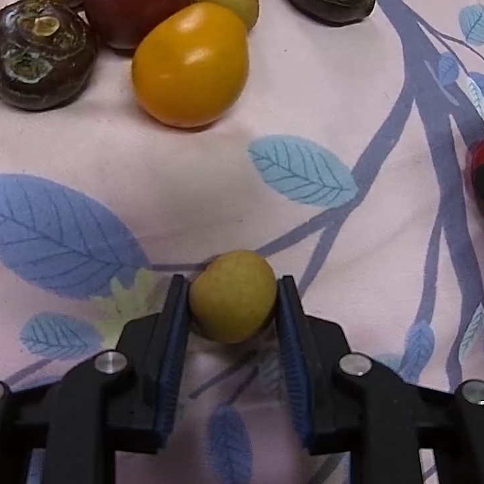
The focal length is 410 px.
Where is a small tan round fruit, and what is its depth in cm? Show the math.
Pixel: (232, 296)
Edges: (216, 258), (253, 335)
Size in pixels = sqrt((253 - 216)^2 + (335 - 258)^2) = 85 px
Physical size: about 2.4 cm
Depth = focal length * physical size / size in pixels = 410 * 2.4 / 85 = 11.6 cm
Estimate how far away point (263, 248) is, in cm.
14.0
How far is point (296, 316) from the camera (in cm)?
9.6
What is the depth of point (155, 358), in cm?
8.0
